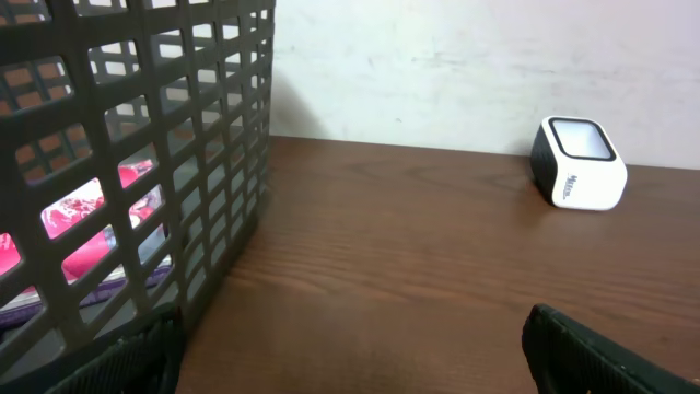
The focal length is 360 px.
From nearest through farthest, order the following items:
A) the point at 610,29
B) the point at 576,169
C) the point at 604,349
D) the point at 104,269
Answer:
the point at 604,349 < the point at 104,269 < the point at 576,169 < the point at 610,29

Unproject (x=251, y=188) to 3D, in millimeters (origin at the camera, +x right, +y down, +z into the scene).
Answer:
(-100, -8, 347)

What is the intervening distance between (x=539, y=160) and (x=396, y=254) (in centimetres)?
27.9

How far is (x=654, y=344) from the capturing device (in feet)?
0.958

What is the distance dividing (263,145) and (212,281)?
135 millimetres

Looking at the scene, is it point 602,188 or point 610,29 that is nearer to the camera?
point 602,188

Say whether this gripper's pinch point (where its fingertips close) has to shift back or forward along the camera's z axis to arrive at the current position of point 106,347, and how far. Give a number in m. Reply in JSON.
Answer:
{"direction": "back", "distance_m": 0.025}

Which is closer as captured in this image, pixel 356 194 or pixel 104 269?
pixel 104 269

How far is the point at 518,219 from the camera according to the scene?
1.429 ft

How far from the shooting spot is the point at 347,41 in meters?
0.509

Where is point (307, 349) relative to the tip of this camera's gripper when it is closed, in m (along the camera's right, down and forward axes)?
(-0.033, 0.082, 0.172)

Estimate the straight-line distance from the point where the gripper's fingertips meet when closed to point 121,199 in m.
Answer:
0.123

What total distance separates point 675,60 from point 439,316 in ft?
1.722

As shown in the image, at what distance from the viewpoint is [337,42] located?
509 mm

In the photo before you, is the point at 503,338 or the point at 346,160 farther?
the point at 346,160

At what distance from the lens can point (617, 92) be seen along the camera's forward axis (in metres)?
0.528

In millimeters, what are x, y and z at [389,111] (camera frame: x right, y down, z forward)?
(58, -135, 560)

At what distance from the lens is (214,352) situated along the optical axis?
260 mm

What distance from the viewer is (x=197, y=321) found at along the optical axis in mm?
281

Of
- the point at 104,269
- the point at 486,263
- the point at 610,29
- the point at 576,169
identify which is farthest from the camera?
the point at 610,29

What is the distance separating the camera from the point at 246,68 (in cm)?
26.3

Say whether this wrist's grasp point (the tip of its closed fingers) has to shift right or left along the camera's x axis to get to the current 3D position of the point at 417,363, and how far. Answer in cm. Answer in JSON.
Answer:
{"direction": "right", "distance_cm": 4.9}

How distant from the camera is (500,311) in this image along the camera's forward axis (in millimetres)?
311

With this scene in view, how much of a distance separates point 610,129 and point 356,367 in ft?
1.830

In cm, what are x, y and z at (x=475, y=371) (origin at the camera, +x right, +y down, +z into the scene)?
(9.0, 12.9, 26.1)

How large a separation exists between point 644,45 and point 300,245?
1.792 feet
